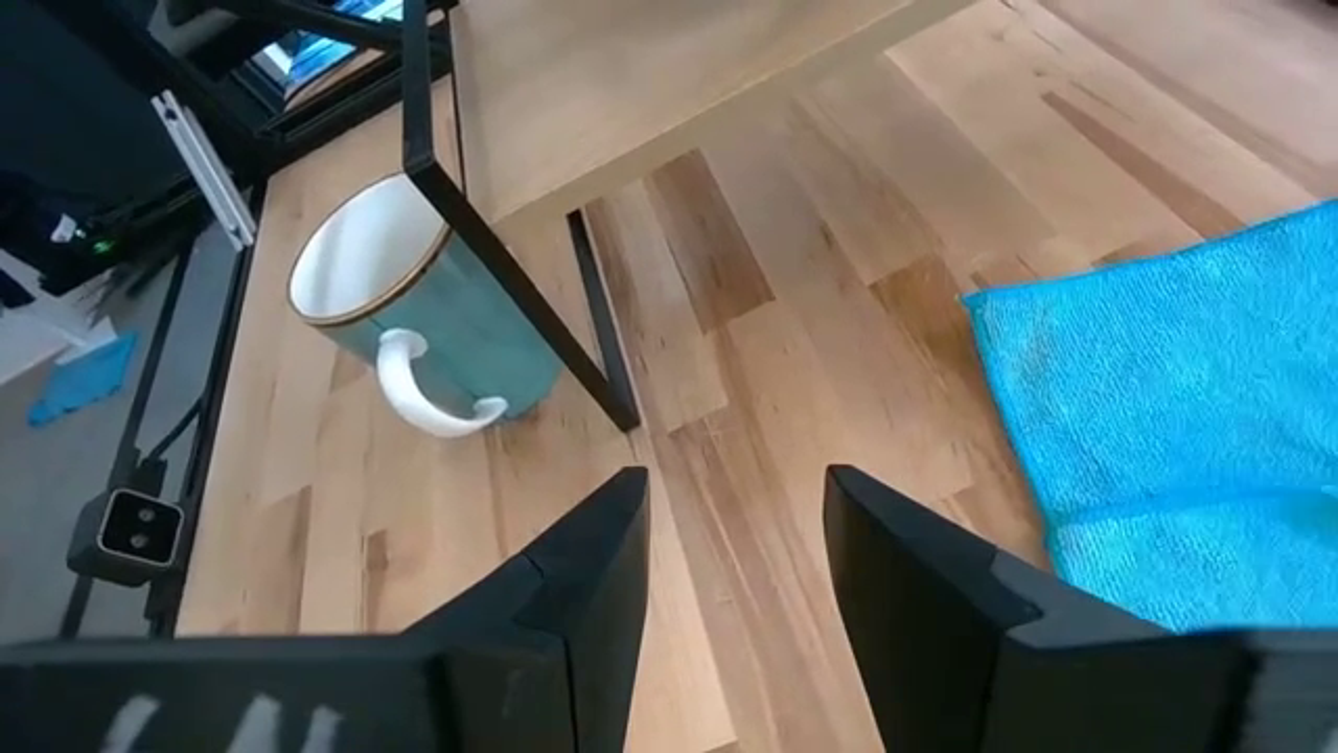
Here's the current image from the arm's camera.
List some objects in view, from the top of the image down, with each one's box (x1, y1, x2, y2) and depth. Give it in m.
1. wooden shelf: [452, 0, 968, 241]; 0.265 m
2. teal mug: [289, 174, 560, 437]; 0.332 m
3. blue cloth: [964, 201, 1338, 632]; 0.257 m
4. blue cloth: [27, 333, 138, 427]; 2.468 m

